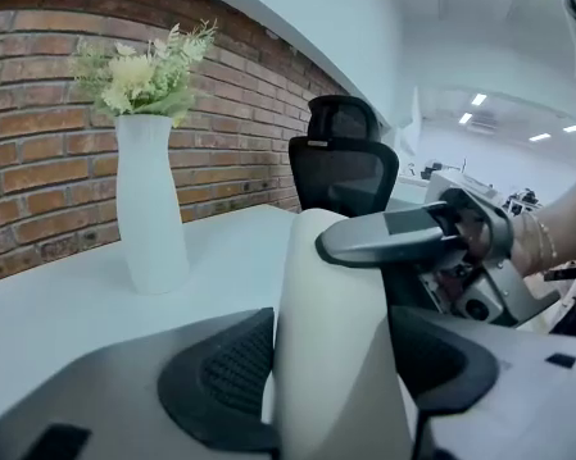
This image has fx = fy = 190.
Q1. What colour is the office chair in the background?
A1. The office chair is black.

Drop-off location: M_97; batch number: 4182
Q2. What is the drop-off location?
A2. The drop-off location is M_97.

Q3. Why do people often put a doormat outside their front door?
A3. To wipe dirt off shoes

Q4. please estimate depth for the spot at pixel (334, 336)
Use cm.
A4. 7.7 centimeters

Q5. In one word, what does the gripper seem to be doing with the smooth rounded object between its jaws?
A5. Grasping

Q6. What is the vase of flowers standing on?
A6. A white tabletop

